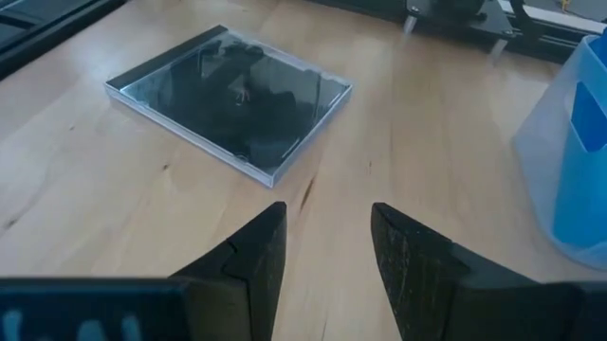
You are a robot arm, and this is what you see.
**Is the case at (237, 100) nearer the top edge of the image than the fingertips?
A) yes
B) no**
A

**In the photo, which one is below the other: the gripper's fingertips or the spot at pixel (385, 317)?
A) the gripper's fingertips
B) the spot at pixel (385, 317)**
B

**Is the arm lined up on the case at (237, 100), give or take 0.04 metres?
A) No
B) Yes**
A

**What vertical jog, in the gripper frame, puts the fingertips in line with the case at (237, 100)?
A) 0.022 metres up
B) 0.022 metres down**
A

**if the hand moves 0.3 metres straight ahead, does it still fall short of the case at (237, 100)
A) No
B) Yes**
A

